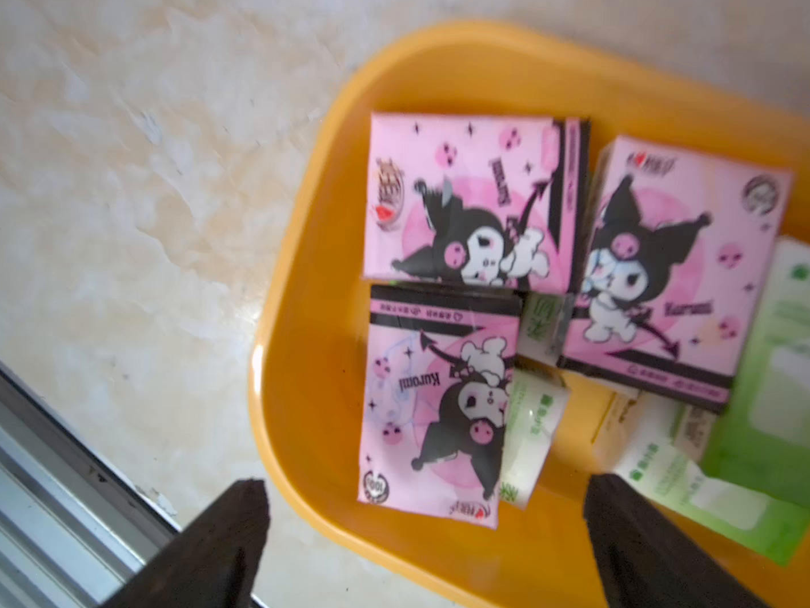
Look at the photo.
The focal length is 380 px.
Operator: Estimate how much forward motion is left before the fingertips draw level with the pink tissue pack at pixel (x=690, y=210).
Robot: 0.053 m
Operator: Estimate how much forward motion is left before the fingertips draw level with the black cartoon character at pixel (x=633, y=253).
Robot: 0.050 m
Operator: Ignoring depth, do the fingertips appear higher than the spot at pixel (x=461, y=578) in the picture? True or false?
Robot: True
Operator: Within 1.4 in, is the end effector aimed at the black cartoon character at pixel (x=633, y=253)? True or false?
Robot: False
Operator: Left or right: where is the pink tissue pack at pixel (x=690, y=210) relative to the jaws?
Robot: Right
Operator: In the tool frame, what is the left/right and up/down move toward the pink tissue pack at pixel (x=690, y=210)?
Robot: Right: 0.081 m; up: 0.056 m
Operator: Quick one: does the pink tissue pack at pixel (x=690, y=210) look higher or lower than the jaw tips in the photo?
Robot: Higher
